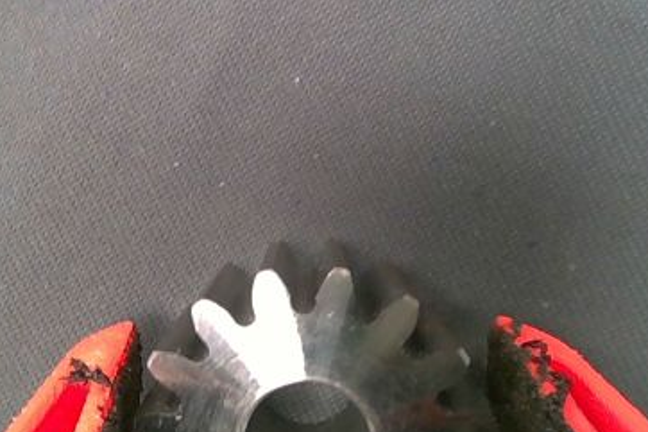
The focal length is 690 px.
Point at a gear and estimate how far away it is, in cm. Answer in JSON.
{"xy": [306, 431], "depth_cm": 9.3}
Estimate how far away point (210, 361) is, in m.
0.081
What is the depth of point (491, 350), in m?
0.089
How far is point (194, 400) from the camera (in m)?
0.081
